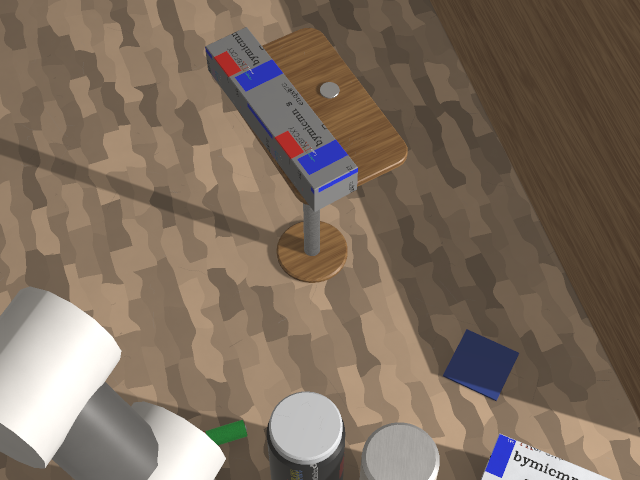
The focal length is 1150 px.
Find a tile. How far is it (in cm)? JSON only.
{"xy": [481, 365], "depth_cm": 125.3}
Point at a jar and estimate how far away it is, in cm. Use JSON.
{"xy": [306, 439], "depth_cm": 106.4}
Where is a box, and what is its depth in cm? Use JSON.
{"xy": [282, 119], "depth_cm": 105.0}
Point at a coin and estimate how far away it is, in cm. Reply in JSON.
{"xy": [329, 90], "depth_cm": 111.1}
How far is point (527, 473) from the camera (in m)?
1.120
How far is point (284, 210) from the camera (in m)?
1.361
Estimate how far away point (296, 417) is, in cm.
107.5
